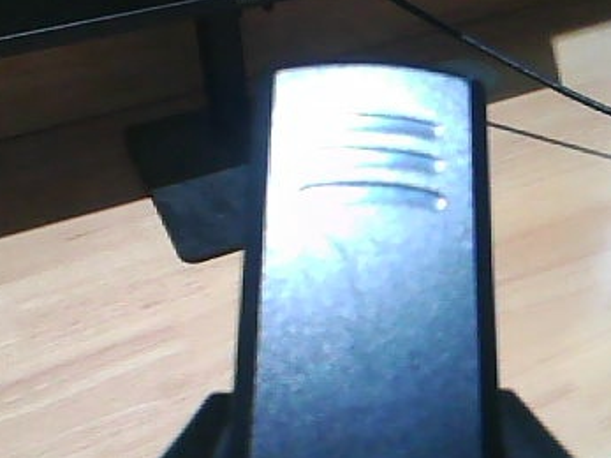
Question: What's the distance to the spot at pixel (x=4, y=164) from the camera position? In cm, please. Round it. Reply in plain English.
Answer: From where the picture was taken, the spot at pixel (x=4, y=164) is about 71 cm away.

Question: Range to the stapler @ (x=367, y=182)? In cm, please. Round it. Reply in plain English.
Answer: Along the camera's viewing axis, the stapler @ (x=367, y=182) is 11 cm out.

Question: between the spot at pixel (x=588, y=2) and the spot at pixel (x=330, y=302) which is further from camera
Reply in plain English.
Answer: Comparing the spot at pixel (x=330, y=302) and the spot at pixel (x=588, y=2), the more distant object is the spot at pixel (x=588, y=2).

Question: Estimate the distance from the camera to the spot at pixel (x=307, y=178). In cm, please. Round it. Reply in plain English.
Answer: The range from the camera to the spot at pixel (x=307, y=178) is 11 cm.

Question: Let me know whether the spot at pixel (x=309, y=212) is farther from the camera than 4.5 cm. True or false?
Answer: True.

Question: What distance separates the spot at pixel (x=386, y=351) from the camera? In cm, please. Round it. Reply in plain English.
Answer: From the lens, the spot at pixel (x=386, y=351) is about 10 cm away.

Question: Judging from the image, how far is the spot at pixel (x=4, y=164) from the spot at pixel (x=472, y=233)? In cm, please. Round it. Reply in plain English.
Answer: A string stretched from the spot at pixel (x=4, y=164) to the spot at pixel (x=472, y=233) would measure 66 cm.

